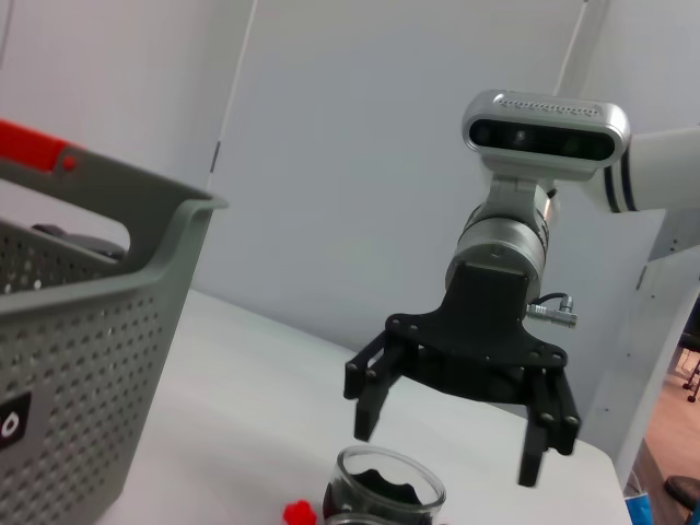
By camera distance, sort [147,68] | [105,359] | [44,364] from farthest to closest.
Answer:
[147,68] → [105,359] → [44,364]

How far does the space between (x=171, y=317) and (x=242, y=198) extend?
542 millimetres

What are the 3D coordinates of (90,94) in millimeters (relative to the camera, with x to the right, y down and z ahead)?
(-240, -164, 640)

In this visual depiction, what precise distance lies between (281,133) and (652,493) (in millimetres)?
2352

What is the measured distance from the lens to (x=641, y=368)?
1.648m

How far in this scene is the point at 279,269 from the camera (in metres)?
0.895

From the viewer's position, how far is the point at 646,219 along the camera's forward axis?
2.930 feet

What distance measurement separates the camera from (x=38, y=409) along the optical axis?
271mm

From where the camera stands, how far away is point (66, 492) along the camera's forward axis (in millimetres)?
316

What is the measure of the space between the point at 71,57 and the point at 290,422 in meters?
0.380

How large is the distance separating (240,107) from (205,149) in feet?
0.237

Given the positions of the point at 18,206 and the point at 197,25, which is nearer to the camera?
the point at 18,206

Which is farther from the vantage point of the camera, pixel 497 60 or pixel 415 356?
pixel 497 60

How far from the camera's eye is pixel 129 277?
11.81 inches

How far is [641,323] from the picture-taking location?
163.6 cm

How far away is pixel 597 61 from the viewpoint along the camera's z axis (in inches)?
31.91

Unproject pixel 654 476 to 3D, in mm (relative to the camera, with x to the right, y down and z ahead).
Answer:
(1279, 860, 2761)
